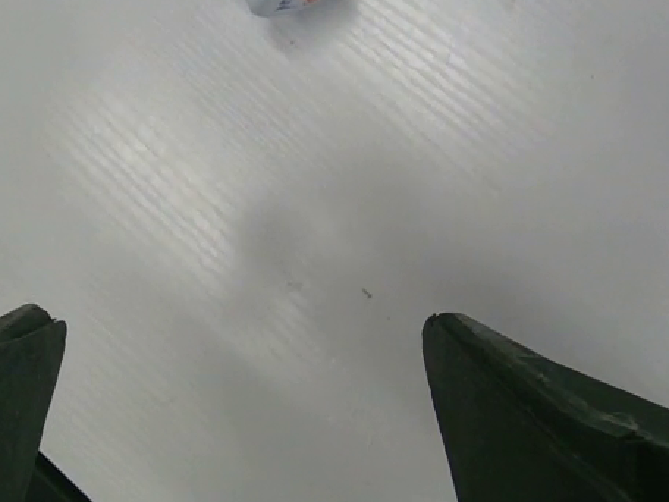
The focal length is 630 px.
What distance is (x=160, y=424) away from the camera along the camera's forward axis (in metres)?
0.25

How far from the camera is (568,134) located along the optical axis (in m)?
0.22

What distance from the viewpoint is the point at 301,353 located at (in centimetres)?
23.9

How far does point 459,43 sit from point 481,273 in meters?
0.08

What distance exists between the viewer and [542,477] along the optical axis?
0.10 meters

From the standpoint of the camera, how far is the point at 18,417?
0.383 ft

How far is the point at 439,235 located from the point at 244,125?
0.262ft

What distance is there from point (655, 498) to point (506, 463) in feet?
0.13

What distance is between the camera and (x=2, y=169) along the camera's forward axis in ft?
0.78

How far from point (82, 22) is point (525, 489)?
0.21 meters

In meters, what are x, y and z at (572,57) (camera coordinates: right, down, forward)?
(0.077, -0.063, 0.216)

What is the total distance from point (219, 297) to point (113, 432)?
0.244ft

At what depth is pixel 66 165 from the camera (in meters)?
0.24

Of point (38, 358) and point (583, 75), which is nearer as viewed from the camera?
point (38, 358)

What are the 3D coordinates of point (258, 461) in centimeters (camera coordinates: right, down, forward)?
(-3.0, 8.2, 24.7)

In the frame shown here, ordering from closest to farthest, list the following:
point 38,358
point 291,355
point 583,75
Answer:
point 38,358
point 583,75
point 291,355

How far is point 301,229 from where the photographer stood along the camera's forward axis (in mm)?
232

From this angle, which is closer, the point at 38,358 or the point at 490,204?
the point at 38,358

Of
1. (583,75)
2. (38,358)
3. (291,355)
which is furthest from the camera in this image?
(291,355)

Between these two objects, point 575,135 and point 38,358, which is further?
point 575,135

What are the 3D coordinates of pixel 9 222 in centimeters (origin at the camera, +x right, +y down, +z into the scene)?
(-13.2, -1.2, 24.1)

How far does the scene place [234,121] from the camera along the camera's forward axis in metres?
0.23

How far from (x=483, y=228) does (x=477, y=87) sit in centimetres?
4.8
